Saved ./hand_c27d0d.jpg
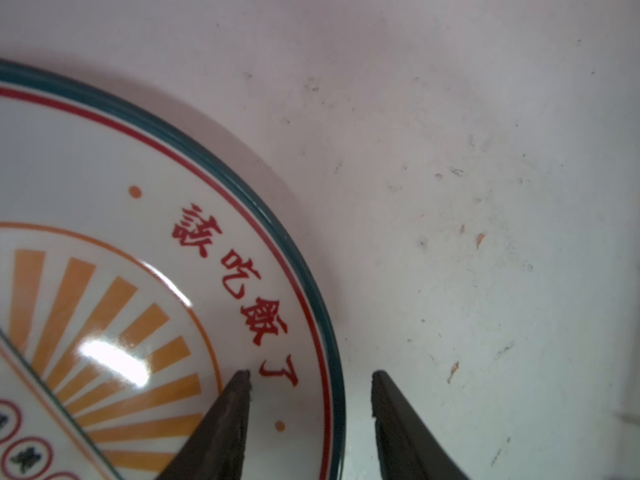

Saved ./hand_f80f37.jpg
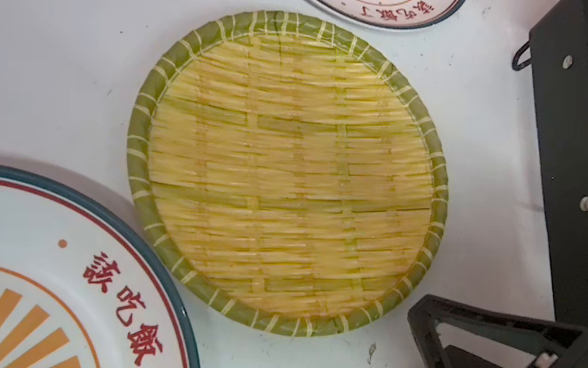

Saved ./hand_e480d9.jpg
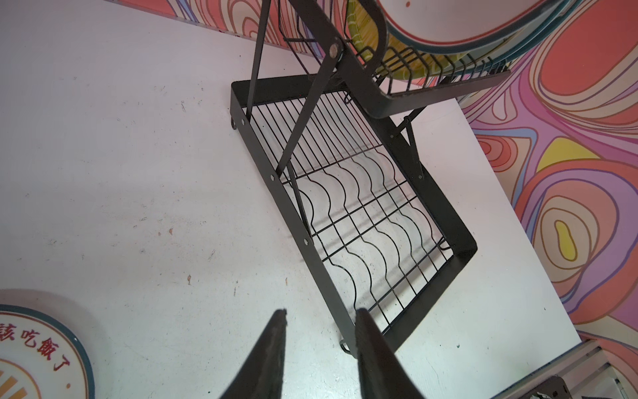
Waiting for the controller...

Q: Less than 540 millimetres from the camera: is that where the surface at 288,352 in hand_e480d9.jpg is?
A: Yes.
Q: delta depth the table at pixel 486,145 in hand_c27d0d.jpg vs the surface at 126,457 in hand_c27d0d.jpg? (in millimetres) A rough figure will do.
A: Around 50 millimetres, I think.
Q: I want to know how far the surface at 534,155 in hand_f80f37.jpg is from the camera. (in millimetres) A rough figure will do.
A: Depth: 340 millimetres.
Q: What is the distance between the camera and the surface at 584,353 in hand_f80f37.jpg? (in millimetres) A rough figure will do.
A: Maybe 157 millimetres.
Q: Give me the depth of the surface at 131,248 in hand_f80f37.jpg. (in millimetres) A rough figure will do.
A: 230 millimetres.
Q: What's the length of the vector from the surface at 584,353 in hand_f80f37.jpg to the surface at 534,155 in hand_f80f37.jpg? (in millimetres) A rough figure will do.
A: That's roughly 213 millimetres.
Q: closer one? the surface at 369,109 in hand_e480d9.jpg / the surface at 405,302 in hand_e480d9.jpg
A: Looks like the surface at 369,109 in hand_e480d9.jpg.
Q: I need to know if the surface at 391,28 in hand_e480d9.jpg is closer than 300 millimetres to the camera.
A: Yes.
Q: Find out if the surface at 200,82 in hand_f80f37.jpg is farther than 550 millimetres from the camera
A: No.
